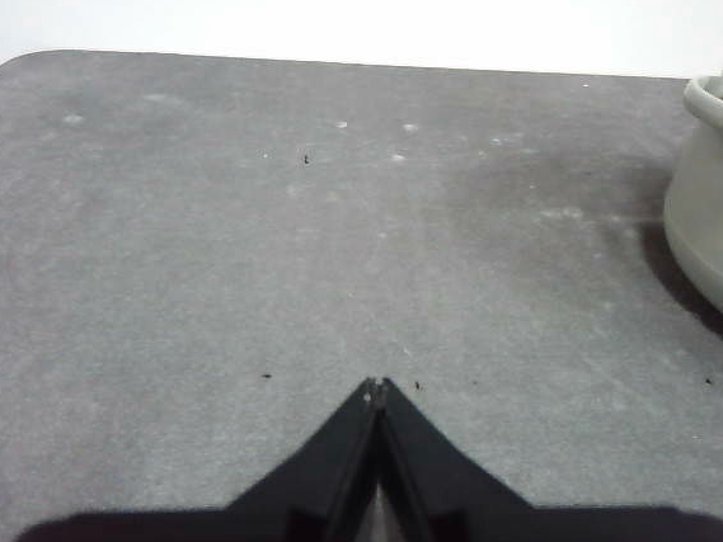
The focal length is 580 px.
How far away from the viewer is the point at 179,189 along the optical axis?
16.57 inches

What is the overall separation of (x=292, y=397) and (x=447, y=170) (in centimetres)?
26.8

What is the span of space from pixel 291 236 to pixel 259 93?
0.284m

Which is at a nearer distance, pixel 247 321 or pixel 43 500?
pixel 43 500

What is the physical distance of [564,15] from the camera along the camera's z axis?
67.5 centimetres

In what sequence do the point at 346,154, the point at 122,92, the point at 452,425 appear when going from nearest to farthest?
the point at 452,425, the point at 346,154, the point at 122,92

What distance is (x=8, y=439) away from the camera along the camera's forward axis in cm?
24.2

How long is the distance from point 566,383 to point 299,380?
0.130 meters

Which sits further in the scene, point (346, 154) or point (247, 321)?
point (346, 154)

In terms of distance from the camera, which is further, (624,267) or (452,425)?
(624,267)

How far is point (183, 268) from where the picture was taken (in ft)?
1.124

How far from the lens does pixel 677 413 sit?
0.267m

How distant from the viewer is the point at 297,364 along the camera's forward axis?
0.283 metres

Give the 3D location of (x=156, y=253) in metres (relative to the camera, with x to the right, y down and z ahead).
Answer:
(-0.124, -0.011, 0.354)

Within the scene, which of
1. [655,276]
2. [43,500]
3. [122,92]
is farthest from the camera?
[122,92]

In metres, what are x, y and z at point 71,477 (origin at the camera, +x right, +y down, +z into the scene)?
(-0.113, 0.081, 0.228)

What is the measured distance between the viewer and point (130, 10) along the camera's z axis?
68.2 cm

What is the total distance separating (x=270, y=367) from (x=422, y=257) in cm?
13.0

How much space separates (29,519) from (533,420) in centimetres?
20.6

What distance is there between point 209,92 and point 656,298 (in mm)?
463

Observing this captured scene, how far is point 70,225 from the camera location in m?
0.376

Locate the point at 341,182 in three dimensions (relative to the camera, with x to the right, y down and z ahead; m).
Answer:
(-0.016, -0.068, 0.444)

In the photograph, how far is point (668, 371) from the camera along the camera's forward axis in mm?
289
